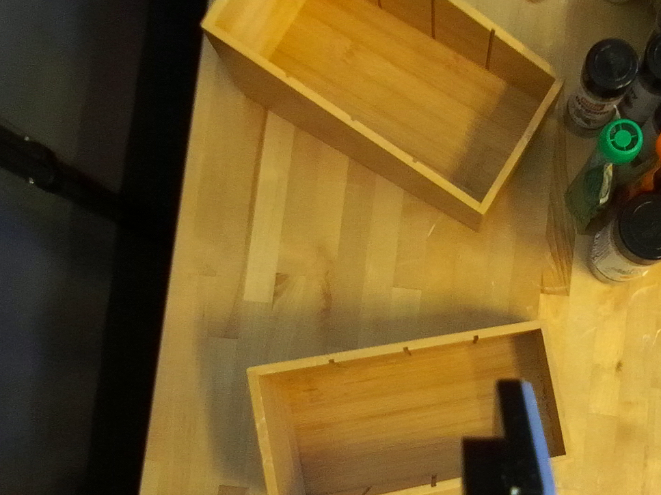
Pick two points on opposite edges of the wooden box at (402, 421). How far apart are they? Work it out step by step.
True span: about 26.5 cm
Opposite edges: (260, 447), (553, 394)
Span in pixels = sqrt((553 - 260)^2 + (447 - 394)^2) = 298 px
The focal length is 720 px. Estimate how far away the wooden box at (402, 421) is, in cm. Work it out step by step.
Depth = focal length * true span / span in pixels = 720 * 26.5 / 298 = 64.0 cm
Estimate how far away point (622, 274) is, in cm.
63.6
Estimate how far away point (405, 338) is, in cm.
68.4
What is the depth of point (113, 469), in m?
0.902
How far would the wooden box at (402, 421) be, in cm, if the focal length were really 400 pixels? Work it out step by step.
Depth = focal length * true span / span in pixels = 400 * 26.5 / 298 = 35.6 cm
